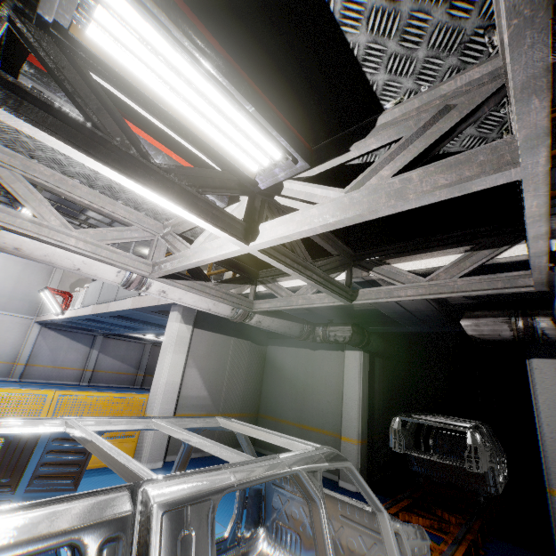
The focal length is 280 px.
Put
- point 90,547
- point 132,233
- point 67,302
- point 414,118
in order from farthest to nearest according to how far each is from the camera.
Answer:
point 67,302 > point 132,233 > point 414,118 > point 90,547

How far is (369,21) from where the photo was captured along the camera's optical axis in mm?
1572

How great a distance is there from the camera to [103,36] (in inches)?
58.8

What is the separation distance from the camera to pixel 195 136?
2061 millimetres

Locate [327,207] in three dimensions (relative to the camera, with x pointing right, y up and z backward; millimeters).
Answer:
(373, 526, -2140)

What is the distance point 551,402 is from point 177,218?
281 inches

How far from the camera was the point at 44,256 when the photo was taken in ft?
10.7

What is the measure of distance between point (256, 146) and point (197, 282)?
2.81m

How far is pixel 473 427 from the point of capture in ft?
19.3

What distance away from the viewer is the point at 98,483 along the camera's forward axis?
5.36 m

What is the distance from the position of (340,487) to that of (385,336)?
444 cm

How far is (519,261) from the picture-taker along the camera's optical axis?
3.09 metres

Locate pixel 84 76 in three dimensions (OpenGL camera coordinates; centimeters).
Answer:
(-120, 124, -176)

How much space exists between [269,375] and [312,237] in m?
7.27

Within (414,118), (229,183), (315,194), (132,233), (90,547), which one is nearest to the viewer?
(90,547)

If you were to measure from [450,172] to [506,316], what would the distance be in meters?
3.67

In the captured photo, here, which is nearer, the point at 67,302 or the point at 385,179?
the point at 385,179

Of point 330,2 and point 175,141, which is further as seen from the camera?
point 175,141

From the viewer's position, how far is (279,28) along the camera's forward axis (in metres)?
1.66

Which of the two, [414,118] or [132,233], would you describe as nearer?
[414,118]

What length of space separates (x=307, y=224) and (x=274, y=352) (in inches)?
324

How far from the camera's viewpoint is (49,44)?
165 cm

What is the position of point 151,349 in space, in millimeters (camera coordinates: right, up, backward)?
(-11239, -6342, -25259)
